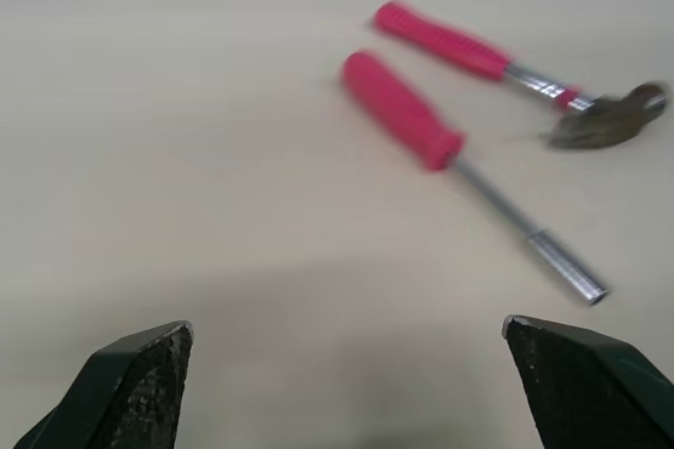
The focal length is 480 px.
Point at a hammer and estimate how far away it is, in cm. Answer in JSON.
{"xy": [594, 123], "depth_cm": 21.6}
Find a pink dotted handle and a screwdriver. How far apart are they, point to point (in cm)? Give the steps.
Pink dotted handle: at (375, 86), depth ≈ 21.7 cm
Screwdriver: at (414, 121), depth ≈ 20.2 cm
Gap across the image ≈ 2.6 cm
Depth gap = 21.7 − 20.2 = 1.5 cm
Distance = √(gap across the image² + depth gap²) = √(2.6² + 1.5²) = 3.0 cm
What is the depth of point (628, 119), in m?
0.217
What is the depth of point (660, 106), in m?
0.231
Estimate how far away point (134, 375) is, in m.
0.071
